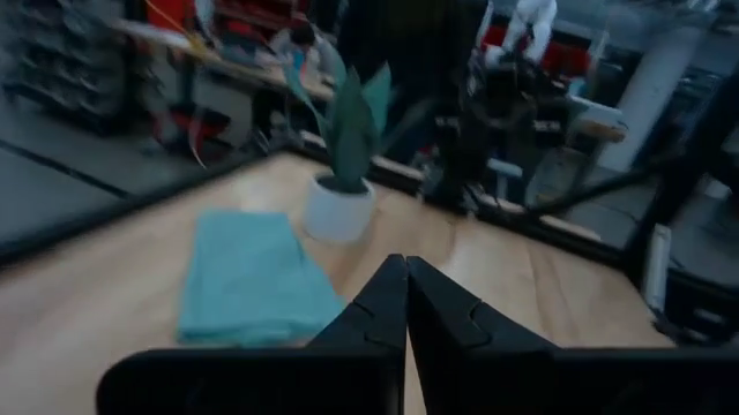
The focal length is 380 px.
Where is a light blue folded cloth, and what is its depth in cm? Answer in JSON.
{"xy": [248, 283], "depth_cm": 39.2}
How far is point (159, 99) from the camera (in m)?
3.04
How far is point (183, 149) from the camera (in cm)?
279.7
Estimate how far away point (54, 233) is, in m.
0.38
